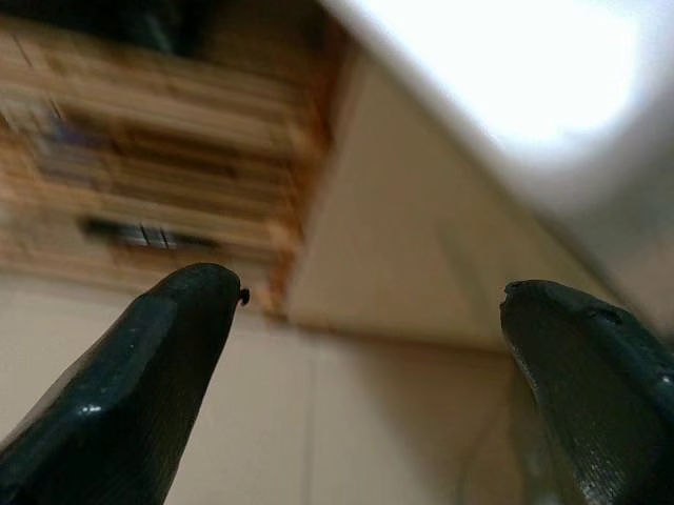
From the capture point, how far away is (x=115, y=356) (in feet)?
0.20

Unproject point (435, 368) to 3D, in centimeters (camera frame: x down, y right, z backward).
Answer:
(26.8, 21.4, -93.1)

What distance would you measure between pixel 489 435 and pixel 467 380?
0.374ft

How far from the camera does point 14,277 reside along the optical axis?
2.917 feet

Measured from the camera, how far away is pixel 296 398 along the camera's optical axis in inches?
32.84

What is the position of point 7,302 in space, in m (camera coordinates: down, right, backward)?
(0.115, -0.672, -0.866)

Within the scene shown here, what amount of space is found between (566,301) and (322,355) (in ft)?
2.79

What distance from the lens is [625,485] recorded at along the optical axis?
6.6 cm

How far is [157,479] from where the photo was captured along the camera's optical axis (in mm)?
68

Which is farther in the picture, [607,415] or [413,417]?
[413,417]

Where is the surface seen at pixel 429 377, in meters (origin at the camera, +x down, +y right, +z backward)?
(0.282, 0.197, -0.916)

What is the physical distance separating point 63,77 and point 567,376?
610mm

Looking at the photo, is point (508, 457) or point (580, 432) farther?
point (508, 457)

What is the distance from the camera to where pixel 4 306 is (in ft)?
2.82

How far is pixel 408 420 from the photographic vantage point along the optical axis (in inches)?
33.80

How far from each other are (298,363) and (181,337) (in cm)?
84.5

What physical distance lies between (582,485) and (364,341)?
0.78m

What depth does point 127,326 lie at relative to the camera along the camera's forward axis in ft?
0.22

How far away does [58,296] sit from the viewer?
885 millimetres

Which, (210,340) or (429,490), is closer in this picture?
(210,340)
